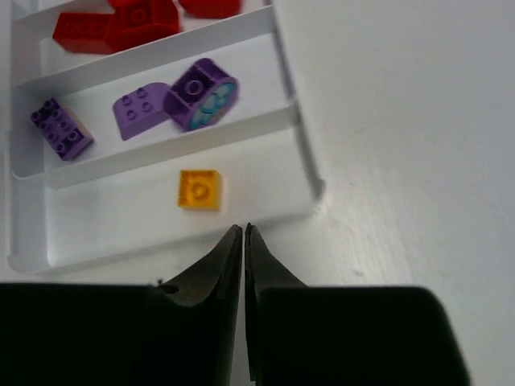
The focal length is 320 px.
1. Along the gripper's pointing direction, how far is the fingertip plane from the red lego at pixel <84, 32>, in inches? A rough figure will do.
10 inches
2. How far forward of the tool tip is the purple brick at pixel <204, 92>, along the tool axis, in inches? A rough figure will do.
6 inches
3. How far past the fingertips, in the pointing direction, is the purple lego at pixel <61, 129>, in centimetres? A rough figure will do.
16 centimetres
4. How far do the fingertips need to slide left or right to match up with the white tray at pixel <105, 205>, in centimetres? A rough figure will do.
left: 14 centimetres
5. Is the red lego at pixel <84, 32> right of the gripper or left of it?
left
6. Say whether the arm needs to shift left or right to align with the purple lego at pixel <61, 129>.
left
